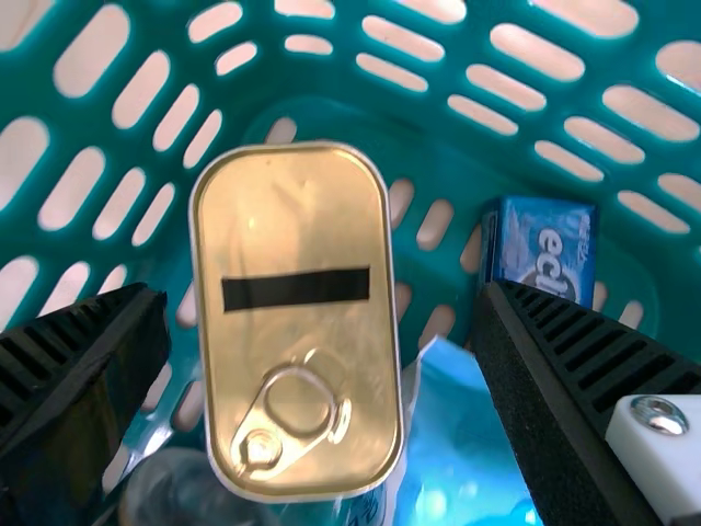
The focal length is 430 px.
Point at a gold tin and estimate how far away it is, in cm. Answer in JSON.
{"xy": [301, 230], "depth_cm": 12.2}
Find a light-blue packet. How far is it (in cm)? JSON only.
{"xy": [460, 438], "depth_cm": 12.4}
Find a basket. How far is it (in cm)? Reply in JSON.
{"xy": [438, 164], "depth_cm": 17.2}
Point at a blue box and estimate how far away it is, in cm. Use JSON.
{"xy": [541, 247], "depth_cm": 15.3}
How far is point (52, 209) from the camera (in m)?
0.100
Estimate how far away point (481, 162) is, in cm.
16.8
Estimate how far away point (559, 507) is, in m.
0.071
